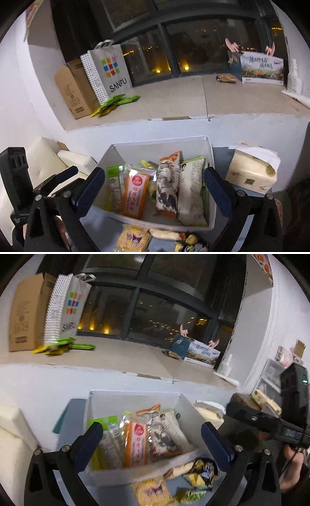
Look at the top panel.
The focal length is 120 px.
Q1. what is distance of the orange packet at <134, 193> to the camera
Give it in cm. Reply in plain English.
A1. Maybe 26.0 centimetres.

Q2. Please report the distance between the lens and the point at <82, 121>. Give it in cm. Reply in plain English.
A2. About 66.4 centimetres.

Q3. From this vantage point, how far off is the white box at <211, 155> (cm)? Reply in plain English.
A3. About 22.1 centimetres from the camera.

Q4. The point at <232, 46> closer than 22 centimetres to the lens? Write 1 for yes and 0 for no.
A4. 0

